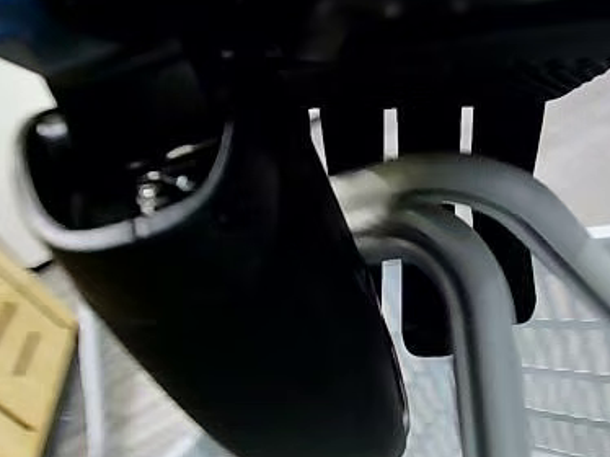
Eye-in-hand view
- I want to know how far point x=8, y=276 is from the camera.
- about 1.567 metres
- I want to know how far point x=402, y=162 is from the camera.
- about 0.081 metres
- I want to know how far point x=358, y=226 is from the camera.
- about 0.078 metres
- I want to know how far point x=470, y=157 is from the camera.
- about 0.080 metres
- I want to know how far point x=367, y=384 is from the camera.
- about 0.071 metres
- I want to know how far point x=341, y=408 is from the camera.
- about 0.071 metres
